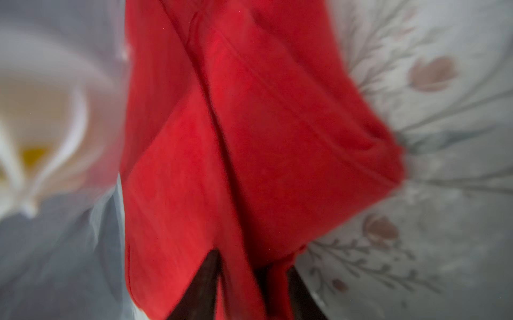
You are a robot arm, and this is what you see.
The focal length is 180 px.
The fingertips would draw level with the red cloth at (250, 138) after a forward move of 0.021 metres.
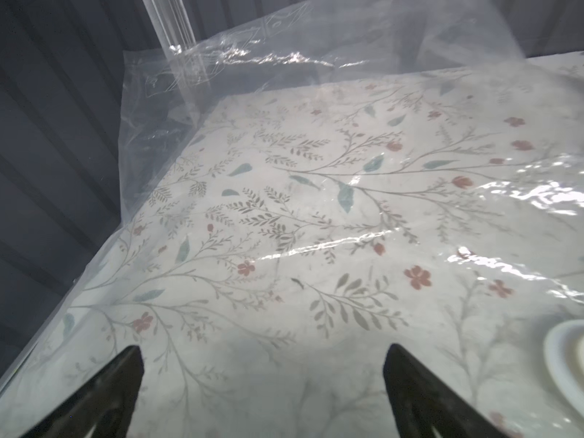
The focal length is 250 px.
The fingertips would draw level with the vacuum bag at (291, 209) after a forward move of 0.154 metres.
